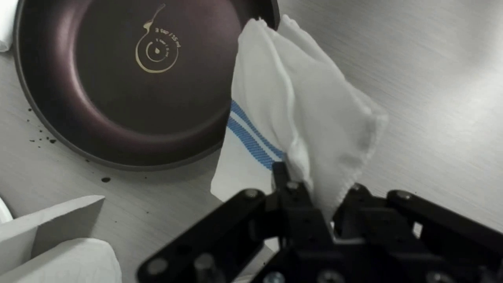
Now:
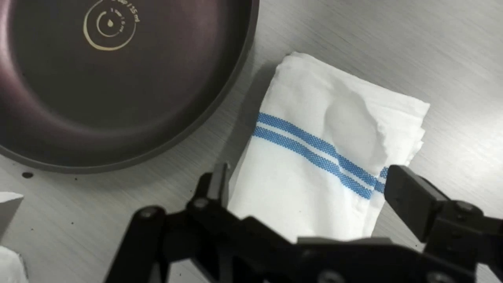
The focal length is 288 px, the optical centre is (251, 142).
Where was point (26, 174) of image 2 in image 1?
[104, 179]
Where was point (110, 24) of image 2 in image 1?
[157, 51]
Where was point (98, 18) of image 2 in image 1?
[146, 48]
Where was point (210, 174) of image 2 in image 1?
on the gripper
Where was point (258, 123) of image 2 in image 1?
moved
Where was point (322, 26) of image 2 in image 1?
[325, 34]
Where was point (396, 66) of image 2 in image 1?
[386, 58]
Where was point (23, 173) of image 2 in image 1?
[102, 179]
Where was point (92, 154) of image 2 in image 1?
[163, 155]
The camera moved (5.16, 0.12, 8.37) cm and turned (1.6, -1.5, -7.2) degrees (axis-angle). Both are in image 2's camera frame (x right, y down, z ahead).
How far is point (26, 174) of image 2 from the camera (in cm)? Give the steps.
In image 1: (104, 179)
Lens distortion: small
Corrected for the turn = (104, 179) rotated by (-1.6, 1.5, 7.2) degrees = (109, 169)
Parallax in x = 109 - 26 = 83 px
Pixels from centre = 109 - 251 = -142 px
Depth = (focal length * move right - pixels from centre * move ahead) / parallax = (288 * 5.16 - (-142) * 8.37) / 83 = (1486.08 - (-1188.54)) / 83 = 2674.62 / 83 = 32.2 cm
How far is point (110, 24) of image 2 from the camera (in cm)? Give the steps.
In image 1: (157, 51)
Lens distortion: small
Corrected for the turn = (157, 51) rotated by (-1.6, 1.5, 7.2) degrees = (177, 50)
Parallax in x = 177 - 110 = 67 px
Pixels from centre = 177 - 251 = -74 px
Depth = (focal length * move right - pixels from centre * move ahead) / parallax = (288 * 5.16 - (-74) * 8.37) / 67 = (1486.08 - (-619.38)) / 67 = 2105.46 / 67 = 31.4 cm
